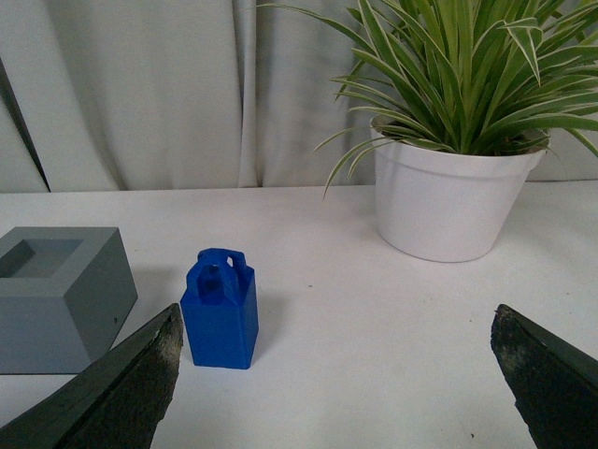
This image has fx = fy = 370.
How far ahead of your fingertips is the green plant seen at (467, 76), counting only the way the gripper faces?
27.9 cm.
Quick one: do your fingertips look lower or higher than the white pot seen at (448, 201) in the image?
Lower.
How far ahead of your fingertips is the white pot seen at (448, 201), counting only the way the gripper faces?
25.3 cm.
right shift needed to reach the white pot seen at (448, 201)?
Yes.
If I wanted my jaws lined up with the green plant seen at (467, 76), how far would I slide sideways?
Right 14.1 cm.
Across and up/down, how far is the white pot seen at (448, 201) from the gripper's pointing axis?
Right 13.7 cm, down 8.9 cm.
